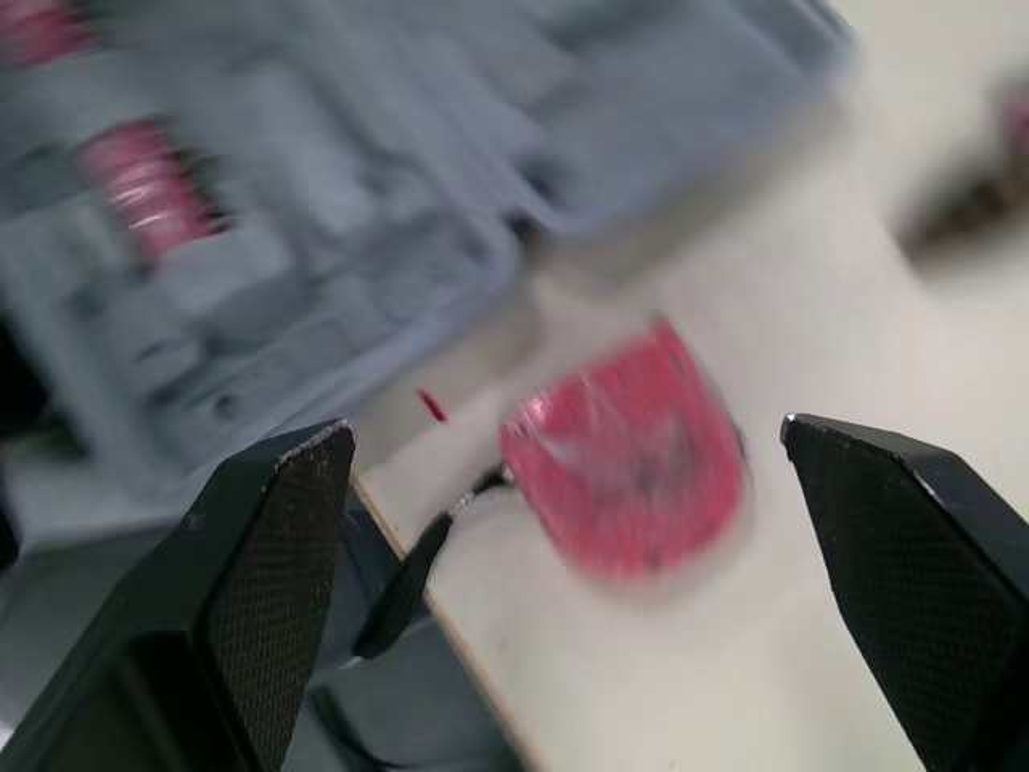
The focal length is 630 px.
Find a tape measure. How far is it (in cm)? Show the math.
Location: (627, 467)
Endpoints: (575, 372), (689, 558)
Size in pixels = sqrt((689 - 575)**2 + (558 - 372)**2) = 218 px
Physical size ~ 5.6 cm
Depth = focal length * physical size / size in pixels = 630 * 5.6 / 218 = 16.2 cm
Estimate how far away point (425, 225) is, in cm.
18.0
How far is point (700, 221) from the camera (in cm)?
18.1
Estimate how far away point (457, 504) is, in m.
0.17
